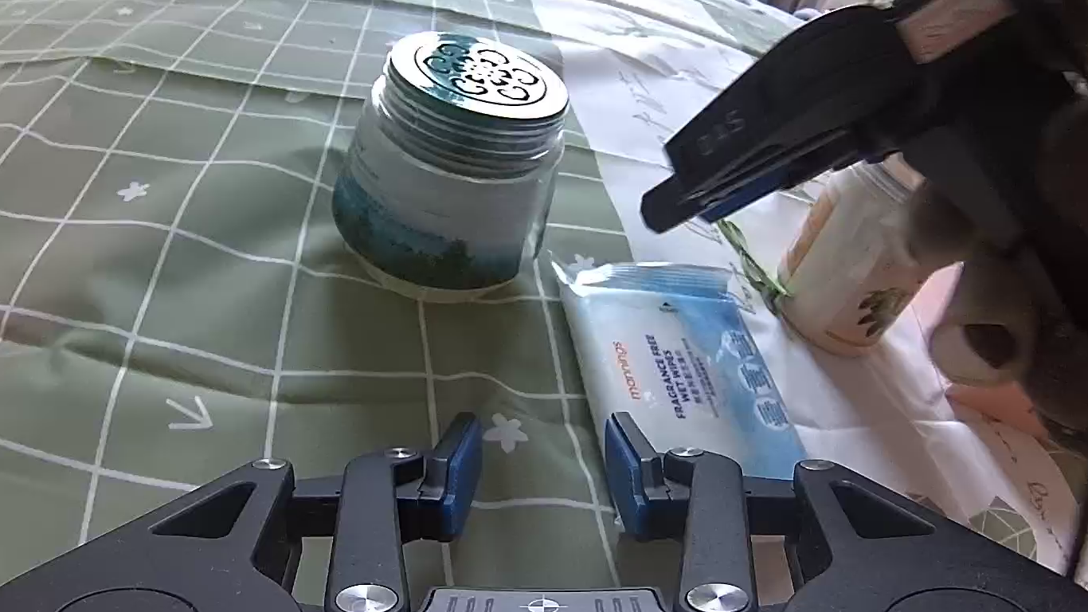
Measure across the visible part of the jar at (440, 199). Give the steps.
True size ≈ 10.0 cm
Endpoints: (412, 296), (489, 39)
Size in the image = √((489 − 412)² + (296 − 39)²) = 268 px
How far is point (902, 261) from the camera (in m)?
0.242
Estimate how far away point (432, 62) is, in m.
0.189
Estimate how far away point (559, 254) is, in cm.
25.9
